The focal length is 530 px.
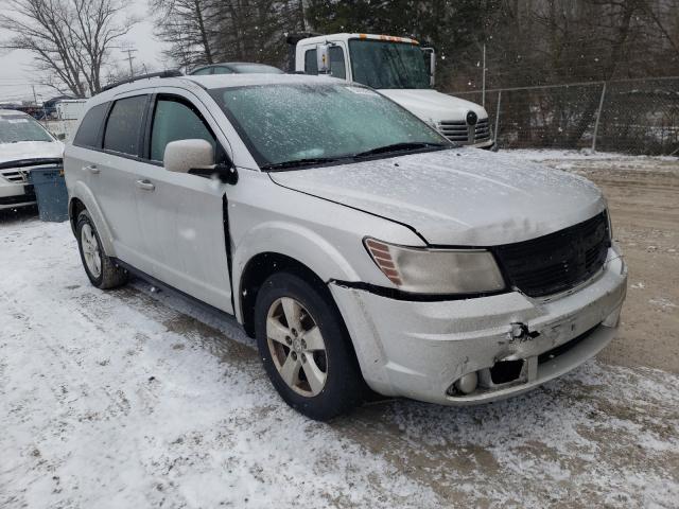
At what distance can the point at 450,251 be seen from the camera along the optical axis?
7.20ft

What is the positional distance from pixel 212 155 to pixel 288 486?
1786 mm

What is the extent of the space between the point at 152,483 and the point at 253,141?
182 cm

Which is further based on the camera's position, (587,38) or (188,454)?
(587,38)

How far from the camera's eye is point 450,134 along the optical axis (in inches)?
335

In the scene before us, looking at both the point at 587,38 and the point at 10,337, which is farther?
the point at 587,38

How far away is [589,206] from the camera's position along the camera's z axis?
263 cm

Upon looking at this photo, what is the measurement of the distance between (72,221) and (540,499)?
494 cm

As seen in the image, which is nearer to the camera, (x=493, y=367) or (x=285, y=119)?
(x=493, y=367)

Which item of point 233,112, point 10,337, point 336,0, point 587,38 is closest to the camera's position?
point 233,112

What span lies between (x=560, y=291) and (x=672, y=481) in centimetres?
89

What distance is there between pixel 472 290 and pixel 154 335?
8.66 ft

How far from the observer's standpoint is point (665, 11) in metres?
12.1

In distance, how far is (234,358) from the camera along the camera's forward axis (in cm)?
350

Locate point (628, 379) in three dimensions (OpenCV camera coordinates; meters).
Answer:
(1.62, 0.70, 2.97)

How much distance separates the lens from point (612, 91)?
12.0 metres

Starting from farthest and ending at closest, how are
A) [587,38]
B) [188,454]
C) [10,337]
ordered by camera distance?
[587,38] > [10,337] > [188,454]

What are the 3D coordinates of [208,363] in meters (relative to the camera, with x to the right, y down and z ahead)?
(-0.86, 0.71, 3.46)

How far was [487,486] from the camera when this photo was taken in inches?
88.7

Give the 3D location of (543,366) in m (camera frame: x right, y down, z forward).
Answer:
(0.92, 0.50, 2.38)

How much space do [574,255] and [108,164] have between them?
11.7 ft

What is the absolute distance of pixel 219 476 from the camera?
2385 mm

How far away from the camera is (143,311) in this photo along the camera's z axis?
4.46m
